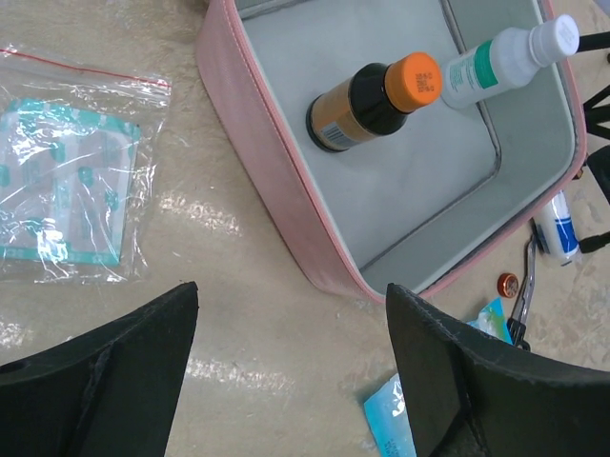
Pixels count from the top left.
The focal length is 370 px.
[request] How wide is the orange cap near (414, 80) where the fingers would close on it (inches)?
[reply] 1.3 in
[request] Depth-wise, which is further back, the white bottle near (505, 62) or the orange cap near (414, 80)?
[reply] the white bottle
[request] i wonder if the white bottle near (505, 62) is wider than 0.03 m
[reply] yep
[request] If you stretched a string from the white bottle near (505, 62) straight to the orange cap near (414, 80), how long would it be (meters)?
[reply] 0.133 m
